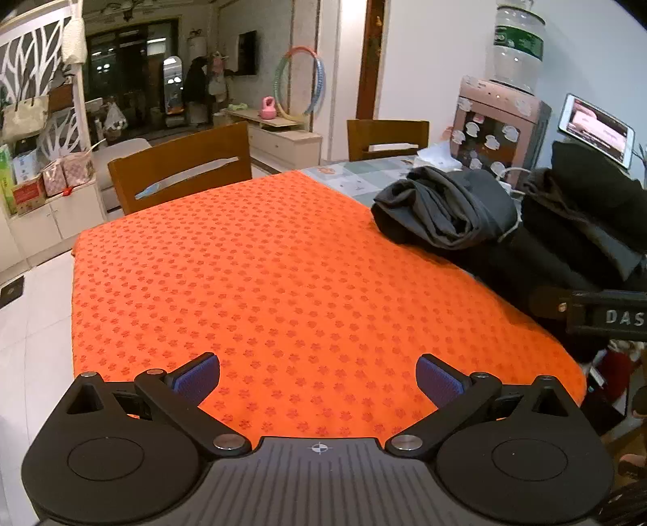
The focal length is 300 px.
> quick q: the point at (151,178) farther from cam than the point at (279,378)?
Yes.
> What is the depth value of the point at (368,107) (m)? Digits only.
3.10
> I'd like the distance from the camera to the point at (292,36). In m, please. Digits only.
2.57
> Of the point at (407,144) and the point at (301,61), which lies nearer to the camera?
point at (407,144)
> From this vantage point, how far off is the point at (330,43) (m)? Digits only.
2.32
